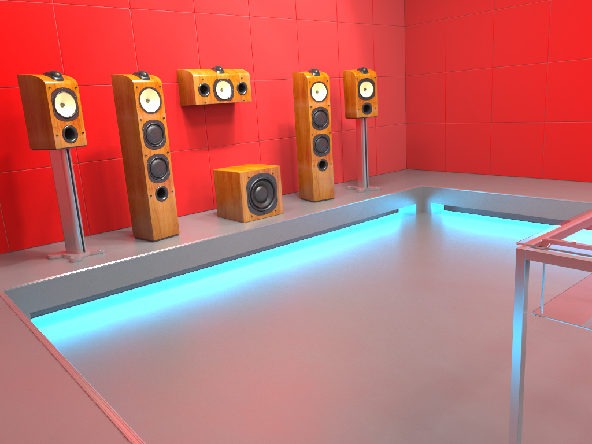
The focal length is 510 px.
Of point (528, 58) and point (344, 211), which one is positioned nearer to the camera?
point (344, 211)

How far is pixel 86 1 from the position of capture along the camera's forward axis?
131 inches

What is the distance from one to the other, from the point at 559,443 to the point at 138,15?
136 inches

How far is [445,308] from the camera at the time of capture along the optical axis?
2593mm

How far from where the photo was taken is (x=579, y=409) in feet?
5.65

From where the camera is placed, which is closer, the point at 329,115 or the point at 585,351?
the point at 585,351

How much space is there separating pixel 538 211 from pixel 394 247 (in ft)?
3.82

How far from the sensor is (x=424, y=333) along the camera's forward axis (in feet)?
7.68

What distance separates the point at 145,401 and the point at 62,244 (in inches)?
69.9

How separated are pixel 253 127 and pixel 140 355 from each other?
2.46m

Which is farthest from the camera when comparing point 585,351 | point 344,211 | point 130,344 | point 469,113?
point 469,113

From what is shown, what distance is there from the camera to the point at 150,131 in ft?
10.3

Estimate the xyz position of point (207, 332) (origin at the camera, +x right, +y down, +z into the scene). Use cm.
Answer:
(-43, 54, 249)

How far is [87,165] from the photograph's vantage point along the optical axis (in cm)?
346

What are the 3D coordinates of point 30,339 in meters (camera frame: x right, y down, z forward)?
(-1.01, 0.45, 1.94)

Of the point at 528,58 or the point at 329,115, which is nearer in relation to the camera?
the point at 329,115

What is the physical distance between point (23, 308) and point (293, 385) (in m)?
1.51

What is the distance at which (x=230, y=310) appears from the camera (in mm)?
2735

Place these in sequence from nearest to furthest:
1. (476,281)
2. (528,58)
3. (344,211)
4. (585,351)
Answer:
1. (585,351)
2. (476,281)
3. (344,211)
4. (528,58)

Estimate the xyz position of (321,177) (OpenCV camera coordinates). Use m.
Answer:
(0.21, -0.36, 4.17)

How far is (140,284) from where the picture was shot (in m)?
3.20

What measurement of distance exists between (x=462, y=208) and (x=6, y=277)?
141 inches

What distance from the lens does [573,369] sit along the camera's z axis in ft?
6.45
